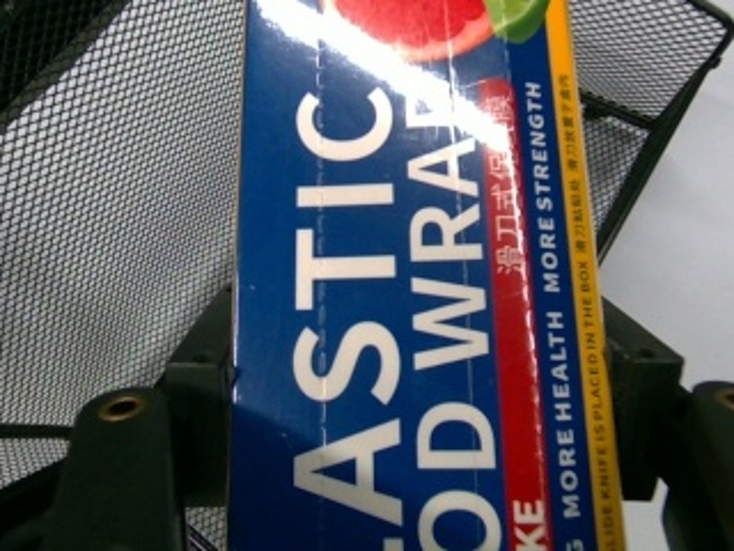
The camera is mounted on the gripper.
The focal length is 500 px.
Question: Compute the depth of the glossy box located at [402, 285] in camera coordinates. In millimetres, please. A rough figure will do. Write numbers in words.
Answer: seventy-seven millimetres

Question: Let me know the depth of the point at [388, 428]. In millimetres, please. A rough figure will do. Write numbers in words.
Answer: seventy-three millimetres

Question: Checking: how far is the point at [675, 368] from the glossy box located at [402, 285]? In millimetres, please. A rough figure will do. Write numbers in words.
Answer: forty-two millimetres

Question: Tell me the distance from the camera to the point at [329, 529]. In millimetres, please. A rough figure will do. Write numbers in words.
Answer: seventy millimetres

Question: Is the point at [209, 439] less than 120 millimetres away from where the picture was taken? (yes/no)
Answer: yes

